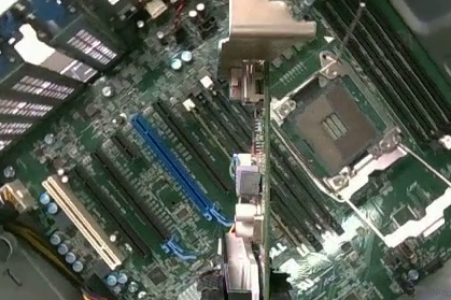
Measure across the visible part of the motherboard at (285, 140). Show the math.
Physical size: about 30.4 cm
Endpoints: (107, 285), (412, 38)
Size in the image = sqrt((412 - 107)^2 + (285 - 38)^2) = 392 px
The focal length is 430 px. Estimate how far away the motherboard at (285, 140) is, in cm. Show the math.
Distance from the camera = focal length * physical size / size in the image = 430 * 30.4 / 392 = 33.3 cm
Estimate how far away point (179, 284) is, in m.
0.337
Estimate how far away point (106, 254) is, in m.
0.321
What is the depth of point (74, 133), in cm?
33.0
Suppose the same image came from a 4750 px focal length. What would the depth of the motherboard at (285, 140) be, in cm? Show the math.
Distance from the camera = focal length * physical size / size in the image = 4750 * 30.4 / 392 = 368.4 cm
